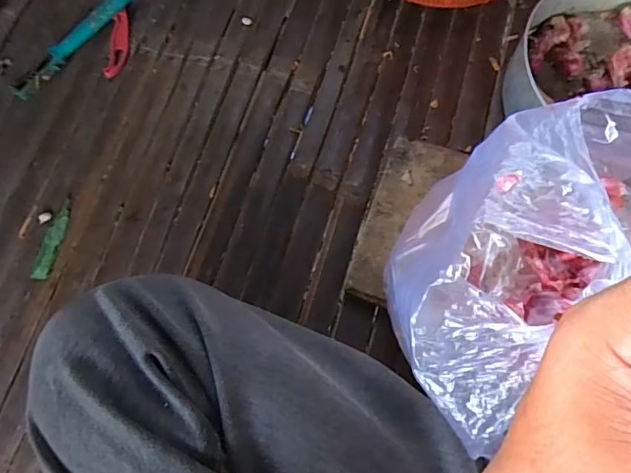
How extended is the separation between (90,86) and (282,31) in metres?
0.21

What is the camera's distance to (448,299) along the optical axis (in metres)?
0.23

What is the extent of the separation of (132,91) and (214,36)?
0.10 meters

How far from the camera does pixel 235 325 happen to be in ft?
0.92

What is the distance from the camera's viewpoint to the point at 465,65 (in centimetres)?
47.9

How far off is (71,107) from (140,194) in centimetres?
12.3

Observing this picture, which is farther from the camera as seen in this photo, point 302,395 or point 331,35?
point 331,35

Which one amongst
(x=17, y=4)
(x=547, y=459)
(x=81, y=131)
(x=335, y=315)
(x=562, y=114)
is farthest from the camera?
(x=17, y=4)

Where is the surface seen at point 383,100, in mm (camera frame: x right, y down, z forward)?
(67, -134, 471)

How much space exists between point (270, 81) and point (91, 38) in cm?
19.5

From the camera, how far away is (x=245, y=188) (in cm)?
45.4

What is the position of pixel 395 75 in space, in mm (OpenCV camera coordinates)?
(80, -161, 478)

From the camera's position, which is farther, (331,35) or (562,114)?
(331,35)

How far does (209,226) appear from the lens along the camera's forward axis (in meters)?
0.44

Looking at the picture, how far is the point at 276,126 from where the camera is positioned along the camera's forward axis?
1.544ft

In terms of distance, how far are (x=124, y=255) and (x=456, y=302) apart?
0.33 meters

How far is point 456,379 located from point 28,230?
410 mm

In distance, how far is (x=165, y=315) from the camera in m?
0.27

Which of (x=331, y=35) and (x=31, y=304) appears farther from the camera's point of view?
(x=331, y=35)

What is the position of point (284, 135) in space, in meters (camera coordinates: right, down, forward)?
(-0.030, -0.099, 0.467)

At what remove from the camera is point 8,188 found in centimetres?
46.0

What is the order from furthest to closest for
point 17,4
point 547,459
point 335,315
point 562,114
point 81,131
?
point 17,4 → point 81,131 → point 335,315 → point 562,114 → point 547,459

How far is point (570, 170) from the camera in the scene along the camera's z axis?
219mm
